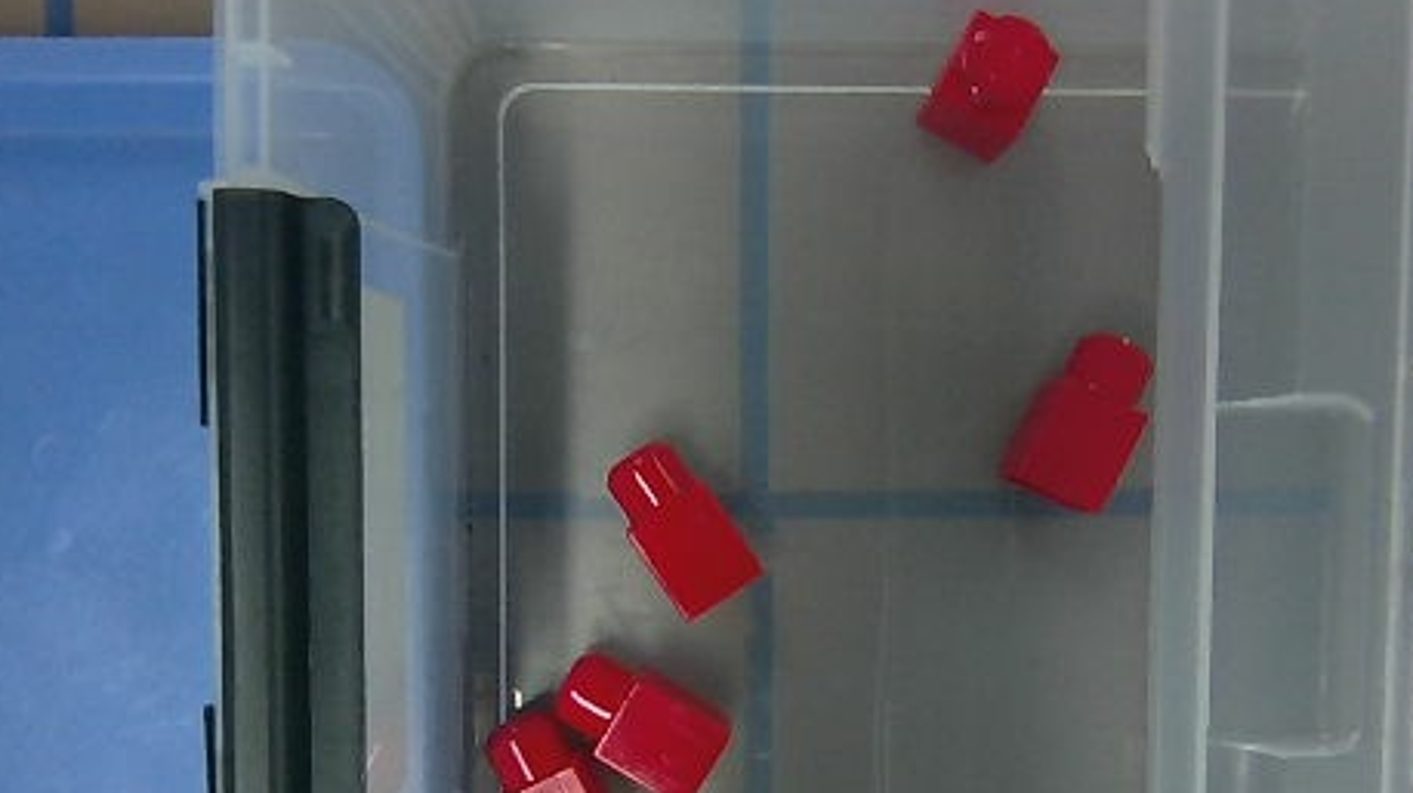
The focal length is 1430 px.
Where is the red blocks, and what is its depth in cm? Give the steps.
Pixel: (683, 526)
Endpoints: (628, 453), (730, 600)
Span in pixels = √((730 − 628)² + (600 − 453)²) = 179 px
True span ≈ 6.0 cm
Depth = focal length × true span / span in pixels = 1430 × 6.0 / 179 = 47.9 cm
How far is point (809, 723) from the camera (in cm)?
51.0
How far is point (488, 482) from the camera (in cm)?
50.1
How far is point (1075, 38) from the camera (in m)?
0.483
